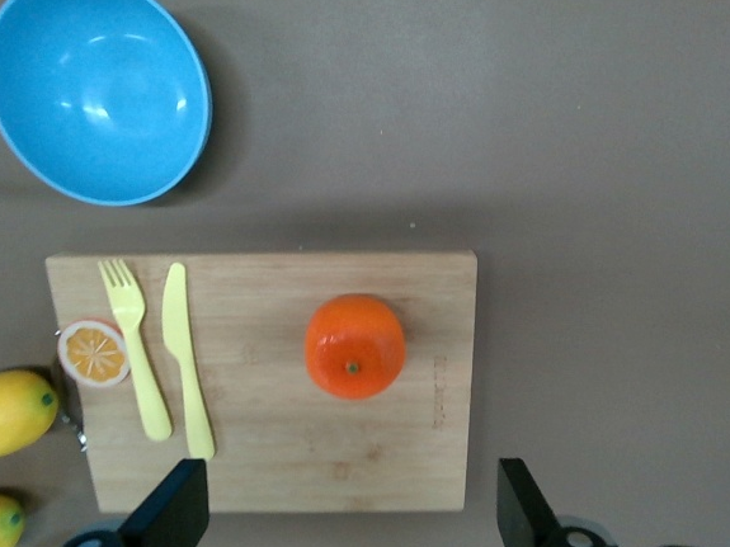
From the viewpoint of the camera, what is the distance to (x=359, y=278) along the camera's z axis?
379 millimetres

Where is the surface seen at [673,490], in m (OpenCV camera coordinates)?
(0.288, 0.203, 0.440)

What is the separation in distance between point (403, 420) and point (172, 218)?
24.8 centimetres

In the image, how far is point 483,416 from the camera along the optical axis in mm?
424

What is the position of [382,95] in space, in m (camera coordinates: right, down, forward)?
(0.013, -0.128, 0.356)

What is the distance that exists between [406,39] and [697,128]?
225 mm

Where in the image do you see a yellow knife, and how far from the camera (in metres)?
(187, 377), 0.404 metres

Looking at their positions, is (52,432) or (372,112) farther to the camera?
(52,432)

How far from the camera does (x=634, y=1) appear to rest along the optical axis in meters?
0.334

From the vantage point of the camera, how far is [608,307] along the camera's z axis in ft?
1.292

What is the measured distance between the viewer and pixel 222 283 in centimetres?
38.3

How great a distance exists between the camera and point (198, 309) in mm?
389

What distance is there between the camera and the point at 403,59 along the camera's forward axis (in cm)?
34.9

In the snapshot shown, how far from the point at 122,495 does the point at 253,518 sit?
11.8cm

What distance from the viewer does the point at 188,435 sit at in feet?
1.372

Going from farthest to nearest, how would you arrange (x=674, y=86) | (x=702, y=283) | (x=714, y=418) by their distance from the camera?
(x=714, y=418)
(x=702, y=283)
(x=674, y=86)

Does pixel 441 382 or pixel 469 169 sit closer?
pixel 469 169

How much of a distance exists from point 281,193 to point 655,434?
38.6cm
